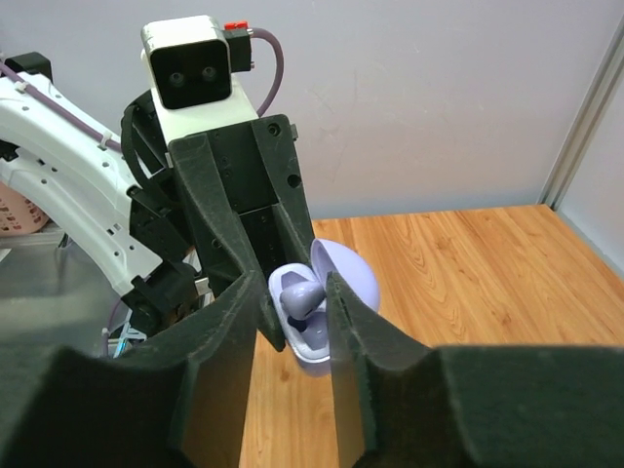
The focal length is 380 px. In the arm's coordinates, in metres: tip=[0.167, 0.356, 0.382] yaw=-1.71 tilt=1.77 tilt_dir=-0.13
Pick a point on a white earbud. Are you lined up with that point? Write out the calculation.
White earbud: at (299, 299)
Going straight down, the gripper lands at: (292, 292)
Gap right in the picture ~ 0.002 m
Gap up in the picture ~ -0.003 m
Picture right, in the arm's axes = (cos(yaw), sin(yaw)) = (cos(-1.71), sin(-1.71)) = (-0.139, -0.990)
Picture up, in the arm's axes = (-sin(yaw), cos(yaw)) = (0.990, -0.139)
Move = gap right * picture right + gap up * picture up = 0.002 * (-0.139, -0.990) + (-0.003) * (0.990, -0.139) = (-0.003, -0.002) m
Target = tip + move = (0.167, 0.356) + (-0.003, -0.002) = (0.164, 0.354) m
Distance to move = sqrt((-0.003)**2 + (-0.002)**2) = 0.004 m
Lined up (within 0.02 m)? 0.004 < 0.02, so yes
